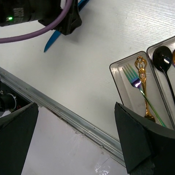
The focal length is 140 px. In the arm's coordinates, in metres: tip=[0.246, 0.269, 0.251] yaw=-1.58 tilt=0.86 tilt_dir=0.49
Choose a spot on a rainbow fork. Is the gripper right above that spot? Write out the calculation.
Rainbow fork: at (131, 77)
Going straight down, the gripper lands at: (126, 83)
Error right in the picture ≈ 0.012 m
Error up in the picture ≈ 0.016 m
Picture right, in the arm's axes = (cos(yaw), sin(yaw)) = (cos(-1.58), sin(-1.58)) = (-0.009, -1.000)
Picture up, in the arm's axes = (-sin(yaw), cos(yaw)) = (1.000, -0.009)
Move = error right × picture right + error up × picture up = 0.012 × (-0.009, -1.000) + 0.016 × (1.000, -0.009) = (0.016, -0.012) m
Goal = tip + move = (0.246, 0.269) + (0.016, -0.012) = (0.262, 0.257) m
Length of the move = √(0.016² + (-0.012)²) = 0.02000 m
Lined up (within 0.02 m)? 0.02000 ≥ 0.02, so no
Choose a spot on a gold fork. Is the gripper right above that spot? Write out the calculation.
Gold fork: at (143, 88)
Going straight down, the gripper lands at: (126, 83)
Error right in the picture ≈ 0.041 m
Error up in the picture ≈ -0.008 m
Picture right, in the arm's axes = (cos(yaw), sin(yaw)) = (cos(-1.58), sin(-1.58)) = (-0.009, -1.000)
Picture up, in the arm's axes = (-sin(yaw), cos(yaw)) = (1.000, -0.009)
Move = error right × picture right + error up × picture up = 0.041 × (-0.009, -1.000) + (-0.008) × (1.000, -0.009) = (-0.008, -0.041) m
Goal = tip + move = (0.246, 0.269) + (-0.008, -0.041) = (0.238, 0.228) m
Length of the move = √((-0.008)² + (-0.041)²) = 0.042 m
Lined up (within 0.02 m)? 0.042 ≥ 0.02, so no
